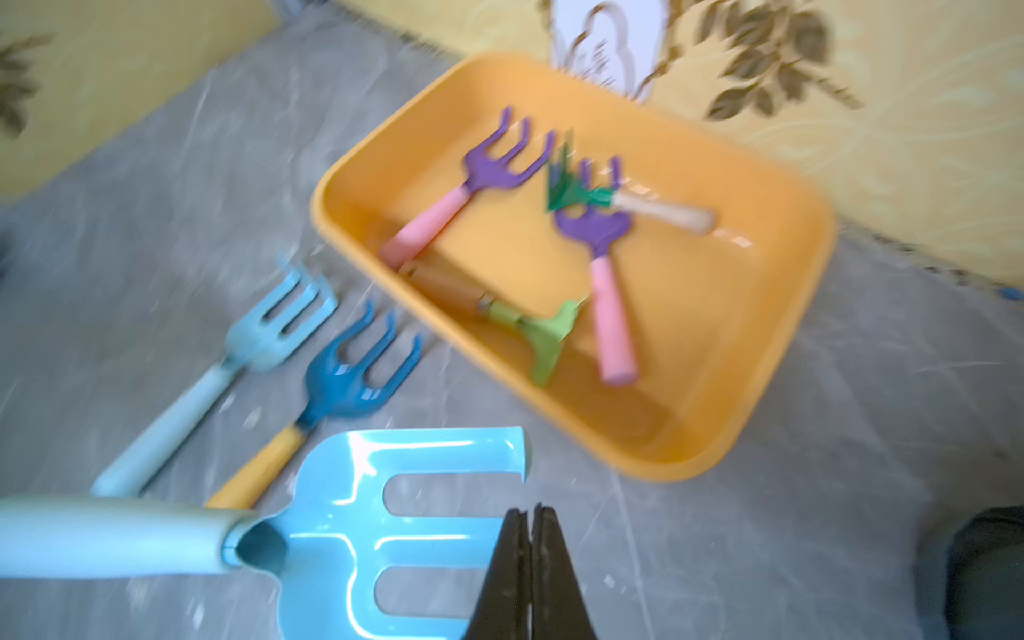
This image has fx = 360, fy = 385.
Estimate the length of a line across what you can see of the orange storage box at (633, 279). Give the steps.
Real size ≈ 35.7 cm
Edge pixels: (373, 132), (778, 362)
Size in pixels = √((778 - 373)² + (362 - 132)²) = 466 px
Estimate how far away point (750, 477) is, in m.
0.25
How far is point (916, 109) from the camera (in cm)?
26.8
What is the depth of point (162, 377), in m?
0.32
